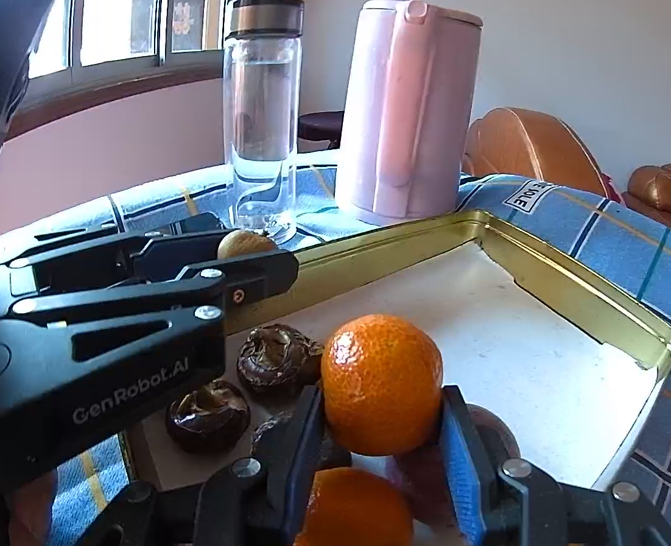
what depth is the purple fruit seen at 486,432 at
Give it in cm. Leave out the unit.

8.5

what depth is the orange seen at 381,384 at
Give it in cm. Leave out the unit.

9.9

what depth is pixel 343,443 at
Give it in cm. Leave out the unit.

10.5

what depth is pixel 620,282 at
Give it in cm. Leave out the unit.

26.9

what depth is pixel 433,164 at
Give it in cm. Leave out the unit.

34.4

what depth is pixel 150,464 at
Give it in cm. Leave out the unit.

14.0

